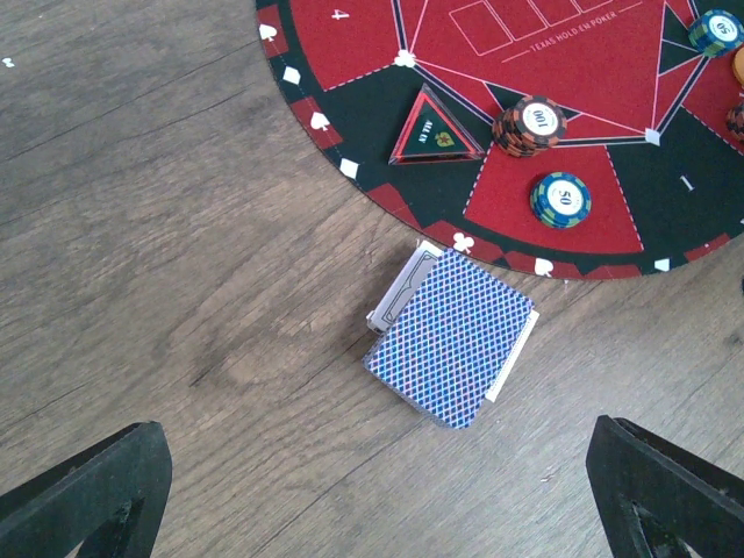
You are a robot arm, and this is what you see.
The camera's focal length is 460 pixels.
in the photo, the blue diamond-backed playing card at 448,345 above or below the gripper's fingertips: above
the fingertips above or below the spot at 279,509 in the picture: above
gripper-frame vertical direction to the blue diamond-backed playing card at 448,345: down
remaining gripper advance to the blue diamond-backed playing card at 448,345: 0.146 metres
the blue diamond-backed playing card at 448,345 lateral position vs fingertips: right: 0.039 metres
